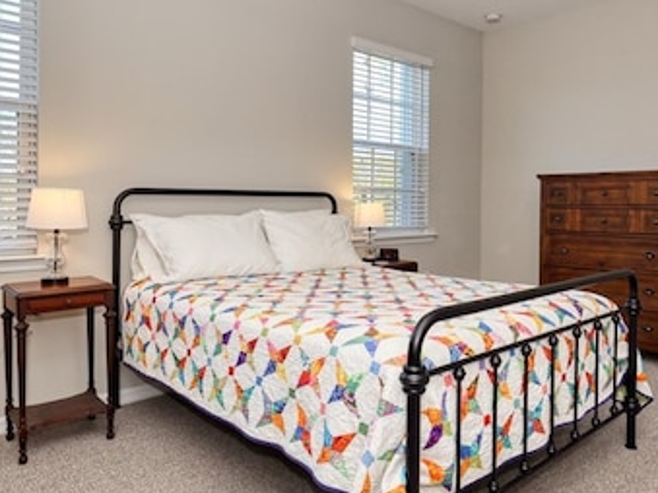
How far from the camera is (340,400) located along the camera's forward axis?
68.3 inches

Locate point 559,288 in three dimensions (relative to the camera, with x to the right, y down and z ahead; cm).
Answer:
(89, 16, 216)

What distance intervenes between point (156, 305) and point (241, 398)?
33.2 inches

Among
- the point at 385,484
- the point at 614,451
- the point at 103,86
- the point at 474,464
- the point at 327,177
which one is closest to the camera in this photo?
the point at 385,484

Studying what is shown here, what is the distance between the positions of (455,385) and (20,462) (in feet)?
6.52

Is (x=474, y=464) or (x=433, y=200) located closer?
(x=474, y=464)

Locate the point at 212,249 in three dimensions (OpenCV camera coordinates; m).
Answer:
(-0.63, 0.01, 3.13)

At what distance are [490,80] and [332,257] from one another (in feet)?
9.54

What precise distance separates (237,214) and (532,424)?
2286 millimetres

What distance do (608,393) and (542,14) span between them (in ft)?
11.8

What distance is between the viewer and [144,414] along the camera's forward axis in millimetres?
3149

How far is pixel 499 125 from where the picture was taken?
536 cm

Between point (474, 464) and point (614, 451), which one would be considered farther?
point (614, 451)

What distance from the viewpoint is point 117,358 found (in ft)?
10.1

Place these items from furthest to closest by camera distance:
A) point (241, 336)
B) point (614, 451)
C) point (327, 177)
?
point (327, 177)
point (614, 451)
point (241, 336)

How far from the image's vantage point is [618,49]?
4.52 m

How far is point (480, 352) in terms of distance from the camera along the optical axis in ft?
5.94

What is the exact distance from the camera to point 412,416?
1527mm

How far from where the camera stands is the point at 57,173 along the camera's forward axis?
2987mm

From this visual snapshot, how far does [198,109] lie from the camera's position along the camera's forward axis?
3523mm

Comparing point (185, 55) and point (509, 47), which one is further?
point (509, 47)

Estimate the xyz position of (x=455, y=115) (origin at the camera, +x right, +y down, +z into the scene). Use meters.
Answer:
(1.17, -1.22, 5.19)

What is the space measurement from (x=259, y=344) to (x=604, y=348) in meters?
1.53
